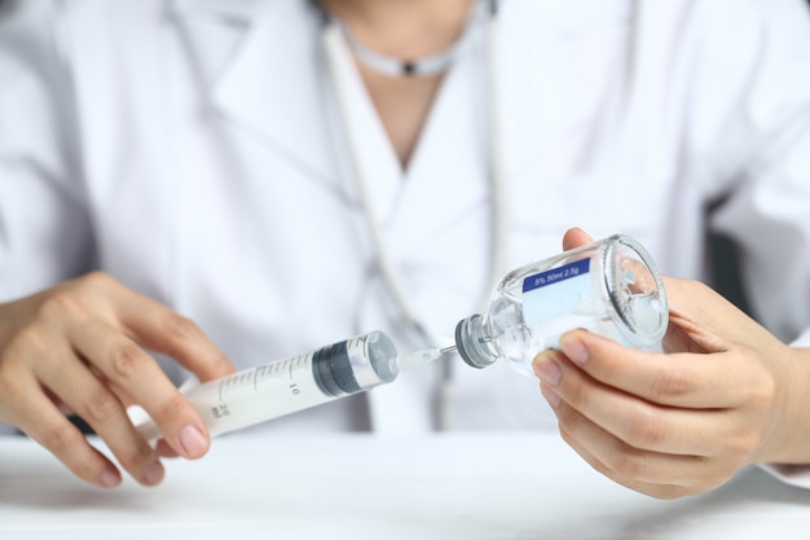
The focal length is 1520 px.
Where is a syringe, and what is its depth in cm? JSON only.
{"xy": [296, 383], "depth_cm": 56.2}
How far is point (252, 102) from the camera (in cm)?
74.9
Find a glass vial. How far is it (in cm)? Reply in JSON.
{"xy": [569, 304], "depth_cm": 48.0}
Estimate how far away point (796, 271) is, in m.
0.723
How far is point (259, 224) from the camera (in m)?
0.751
